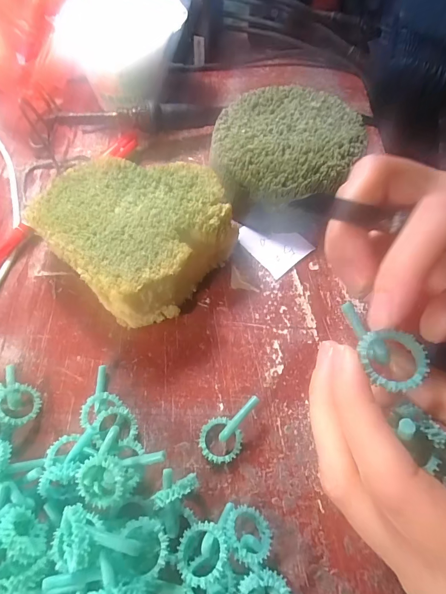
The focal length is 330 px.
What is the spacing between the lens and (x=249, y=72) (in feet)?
1.08

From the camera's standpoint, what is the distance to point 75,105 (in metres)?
0.31

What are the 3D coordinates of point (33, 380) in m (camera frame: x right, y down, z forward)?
(-0.105, 0.046, 0.184)

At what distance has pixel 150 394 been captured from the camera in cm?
18.0

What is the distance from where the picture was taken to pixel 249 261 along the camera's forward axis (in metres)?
0.22

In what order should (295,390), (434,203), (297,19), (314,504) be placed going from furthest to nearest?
(297,19)
(295,390)
(314,504)
(434,203)

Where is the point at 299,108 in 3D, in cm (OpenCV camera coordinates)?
(5.2, -12.9, 22.6)

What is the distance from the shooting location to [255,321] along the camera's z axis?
20.2cm

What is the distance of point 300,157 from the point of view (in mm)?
205

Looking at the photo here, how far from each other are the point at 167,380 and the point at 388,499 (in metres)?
0.12

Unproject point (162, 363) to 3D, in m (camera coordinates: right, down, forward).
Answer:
(-0.034, 0.038, 0.189)

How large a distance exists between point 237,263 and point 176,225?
55 millimetres

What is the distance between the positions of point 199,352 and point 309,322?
0.224 feet

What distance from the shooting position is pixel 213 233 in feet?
0.63

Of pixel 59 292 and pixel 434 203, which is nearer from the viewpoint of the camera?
pixel 434 203

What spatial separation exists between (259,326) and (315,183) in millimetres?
94

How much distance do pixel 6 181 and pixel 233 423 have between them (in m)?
0.25

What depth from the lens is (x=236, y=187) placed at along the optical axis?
0.22 m

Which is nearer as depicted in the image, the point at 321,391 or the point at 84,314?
the point at 321,391

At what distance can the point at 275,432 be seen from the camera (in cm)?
17.1

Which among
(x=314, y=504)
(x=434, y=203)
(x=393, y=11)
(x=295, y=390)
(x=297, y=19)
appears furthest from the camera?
(x=393, y=11)

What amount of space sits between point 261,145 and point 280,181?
0.03m

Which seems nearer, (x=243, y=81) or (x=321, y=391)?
(x=321, y=391)
